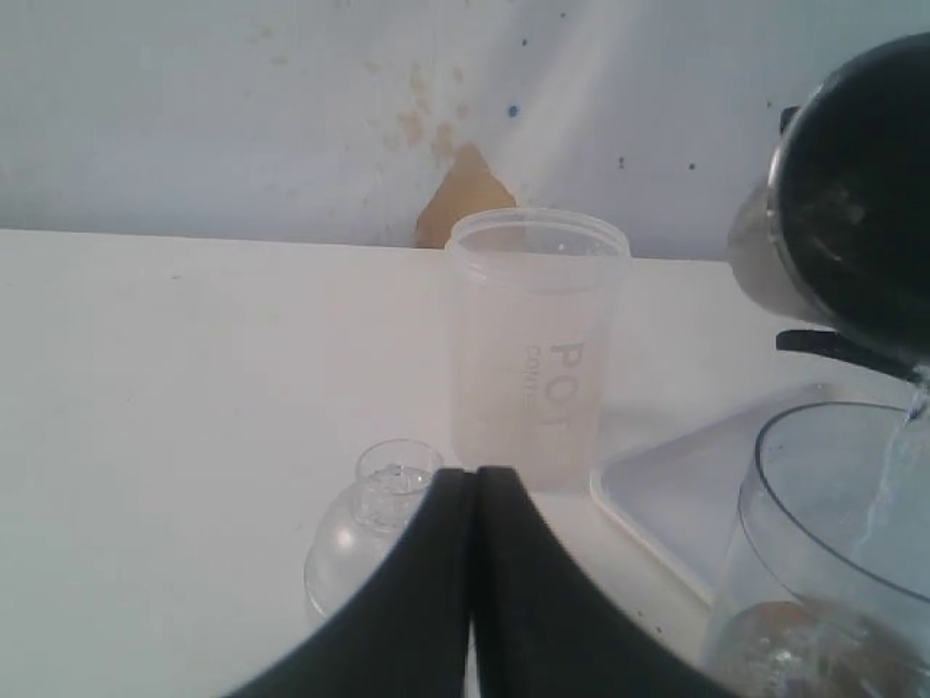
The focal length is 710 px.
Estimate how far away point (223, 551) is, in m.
0.356
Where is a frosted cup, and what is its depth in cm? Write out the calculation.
Pixel: (538, 275)
Endpoints: (451, 332), (606, 360)
Span in pixels = sqrt((606 - 451)^2 + (360 - 332)^2) = 158 px
True span ≈ 8.3 cm
Distance = focal length * true span / span in pixels = 710 * 8.3 / 158 = 37.3 cm
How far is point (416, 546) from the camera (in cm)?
8.9
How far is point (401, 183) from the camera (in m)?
0.692
